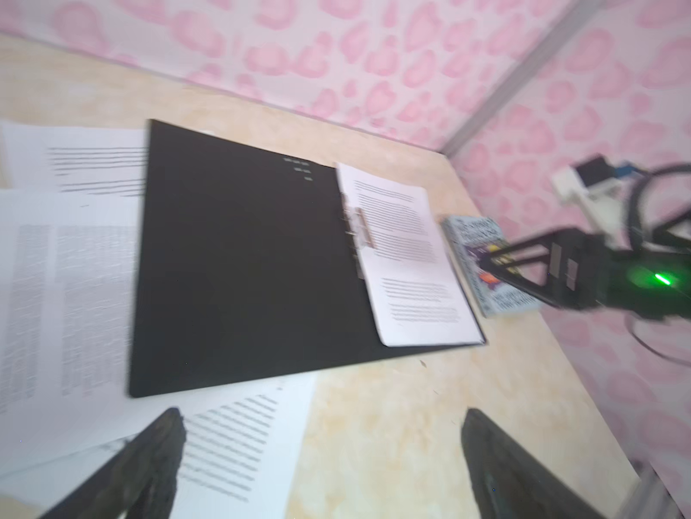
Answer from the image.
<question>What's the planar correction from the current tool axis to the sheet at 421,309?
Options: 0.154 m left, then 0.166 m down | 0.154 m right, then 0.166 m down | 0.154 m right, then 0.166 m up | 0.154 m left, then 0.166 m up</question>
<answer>0.154 m right, then 0.166 m down</answer>
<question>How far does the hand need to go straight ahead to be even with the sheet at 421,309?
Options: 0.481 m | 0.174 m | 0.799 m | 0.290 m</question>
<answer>0.290 m</answer>
